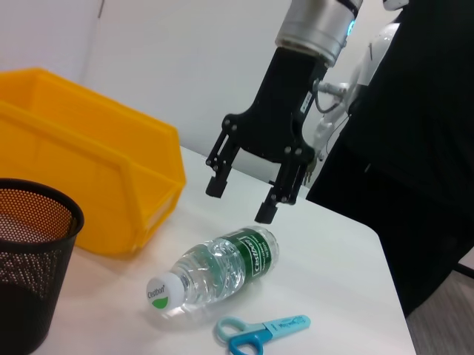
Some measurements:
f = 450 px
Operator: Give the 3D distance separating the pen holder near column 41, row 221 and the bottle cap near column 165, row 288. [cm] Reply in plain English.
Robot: Approximately 11.6 centimeters.
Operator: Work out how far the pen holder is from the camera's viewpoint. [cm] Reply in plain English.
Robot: I'd estimate 35.0 centimeters.
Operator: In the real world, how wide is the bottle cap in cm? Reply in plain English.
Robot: About 3.2 centimeters across.
